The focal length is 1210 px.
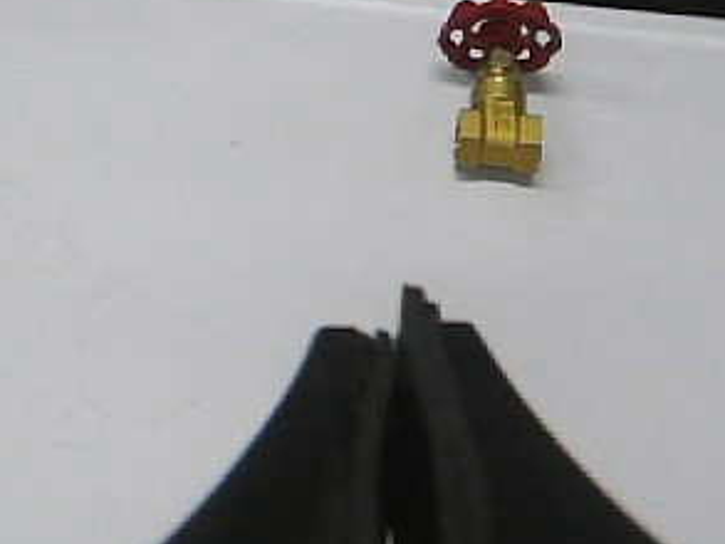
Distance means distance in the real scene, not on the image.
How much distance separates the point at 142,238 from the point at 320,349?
13.55 inches

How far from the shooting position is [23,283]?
43.8 centimetres

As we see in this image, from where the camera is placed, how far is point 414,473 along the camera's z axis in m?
0.11

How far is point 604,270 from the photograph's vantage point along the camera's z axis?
46.1cm

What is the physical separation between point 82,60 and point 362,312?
0.581ft

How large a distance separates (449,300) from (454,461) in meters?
0.35

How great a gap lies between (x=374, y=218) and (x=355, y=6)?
0.13 metres

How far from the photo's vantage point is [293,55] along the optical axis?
52.9 centimetres

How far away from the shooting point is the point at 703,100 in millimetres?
528

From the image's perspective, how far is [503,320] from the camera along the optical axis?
44.3 centimetres

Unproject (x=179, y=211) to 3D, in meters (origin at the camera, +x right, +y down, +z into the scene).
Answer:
(-0.070, -0.023, 0.466)

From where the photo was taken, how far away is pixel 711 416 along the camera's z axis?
16.61 inches

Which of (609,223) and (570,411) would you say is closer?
(570,411)

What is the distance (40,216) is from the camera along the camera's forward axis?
45.9 centimetres

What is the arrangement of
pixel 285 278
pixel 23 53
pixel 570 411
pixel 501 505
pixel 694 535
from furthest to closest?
1. pixel 23 53
2. pixel 285 278
3. pixel 570 411
4. pixel 694 535
5. pixel 501 505

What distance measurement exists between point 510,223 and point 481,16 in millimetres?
90

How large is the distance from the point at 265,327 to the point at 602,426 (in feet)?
0.40

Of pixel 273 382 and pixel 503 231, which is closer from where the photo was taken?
pixel 273 382

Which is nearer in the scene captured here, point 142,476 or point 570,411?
point 142,476

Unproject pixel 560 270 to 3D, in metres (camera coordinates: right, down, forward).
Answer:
(0.075, -0.001, 0.460)

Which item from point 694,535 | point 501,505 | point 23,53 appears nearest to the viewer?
point 501,505

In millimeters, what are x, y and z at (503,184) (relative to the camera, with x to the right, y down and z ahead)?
(57, -35, 488)

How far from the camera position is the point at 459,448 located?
0.09 metres
